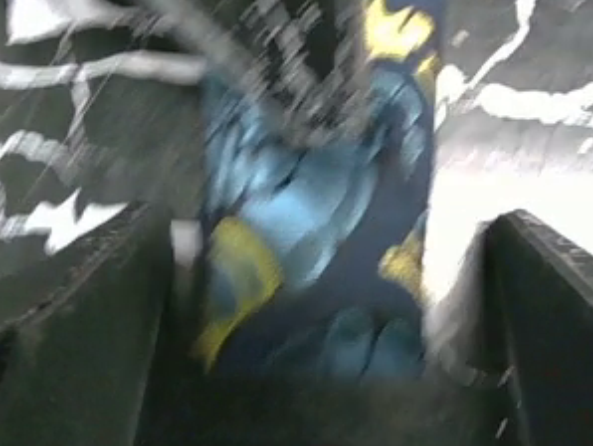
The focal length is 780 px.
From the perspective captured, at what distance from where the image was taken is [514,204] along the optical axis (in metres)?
0.155

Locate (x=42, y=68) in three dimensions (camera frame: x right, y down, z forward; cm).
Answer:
(-5.2, -3.2, 16.0)

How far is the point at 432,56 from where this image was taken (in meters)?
0.158

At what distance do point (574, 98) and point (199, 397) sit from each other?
9.6 cm

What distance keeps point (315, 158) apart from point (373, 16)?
1.30 inches

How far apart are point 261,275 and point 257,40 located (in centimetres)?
5.0

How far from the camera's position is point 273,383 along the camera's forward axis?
0.153 m

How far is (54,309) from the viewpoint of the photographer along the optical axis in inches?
3.79

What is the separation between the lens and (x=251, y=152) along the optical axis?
15.2 cm

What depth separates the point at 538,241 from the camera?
0.123m

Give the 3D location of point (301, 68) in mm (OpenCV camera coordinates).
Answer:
(1, -25, 124)

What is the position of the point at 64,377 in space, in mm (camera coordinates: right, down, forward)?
(-28, 18, 99)

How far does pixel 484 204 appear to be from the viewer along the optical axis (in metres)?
0.155

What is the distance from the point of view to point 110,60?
0.524 feet

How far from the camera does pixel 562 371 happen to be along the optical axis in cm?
10.5

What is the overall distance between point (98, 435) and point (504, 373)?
0.256 feet

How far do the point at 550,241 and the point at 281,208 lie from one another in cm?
5.2

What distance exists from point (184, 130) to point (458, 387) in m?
0.074
